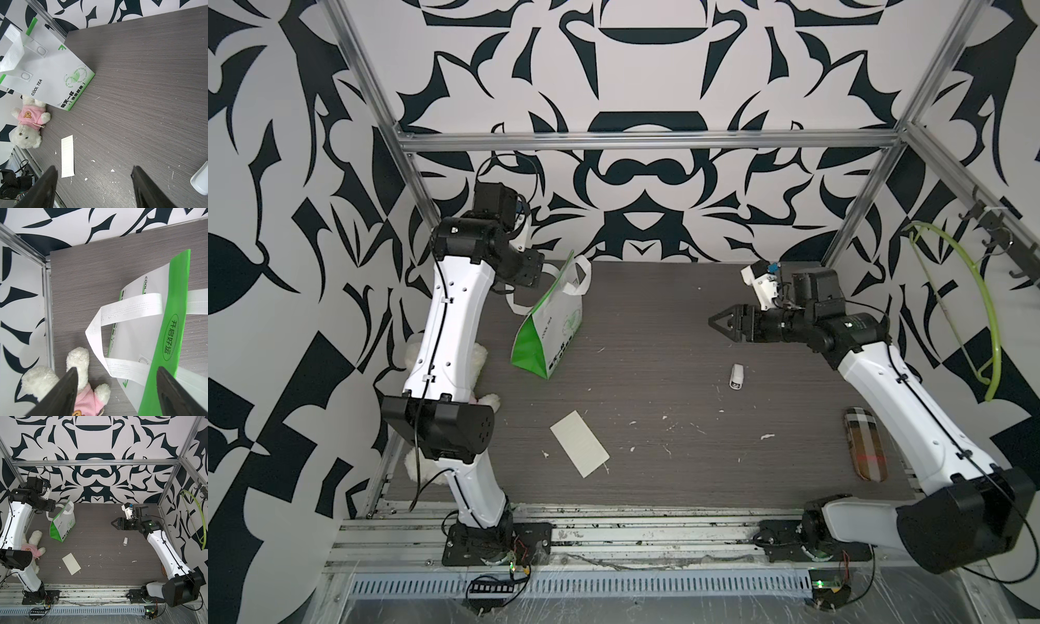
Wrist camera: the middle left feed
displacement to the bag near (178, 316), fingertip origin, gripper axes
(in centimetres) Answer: right: 7.1, up: 2.0, forward: 5.2
